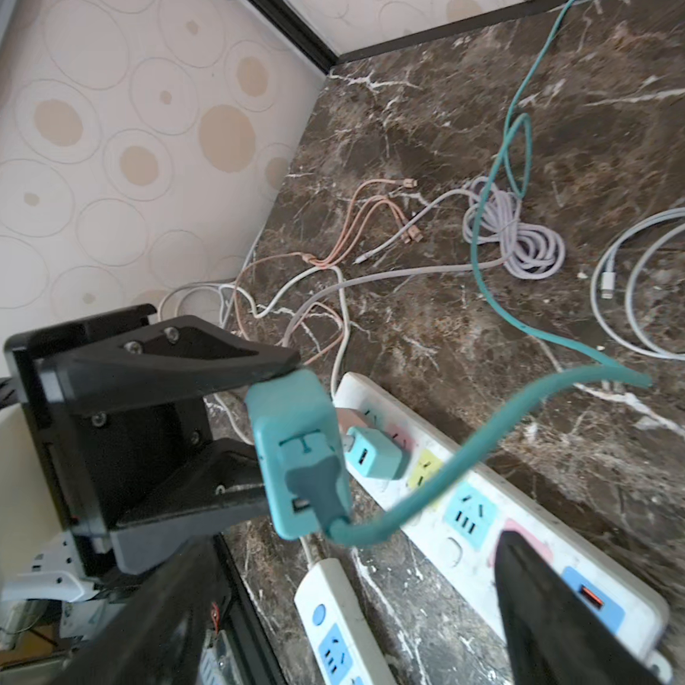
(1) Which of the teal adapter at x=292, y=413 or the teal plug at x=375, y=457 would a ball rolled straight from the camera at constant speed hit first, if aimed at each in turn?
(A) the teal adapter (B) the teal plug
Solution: A
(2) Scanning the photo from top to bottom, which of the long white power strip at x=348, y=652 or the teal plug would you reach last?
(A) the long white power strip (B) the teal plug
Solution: A
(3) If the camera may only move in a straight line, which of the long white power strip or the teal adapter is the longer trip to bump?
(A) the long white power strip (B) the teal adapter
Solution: A
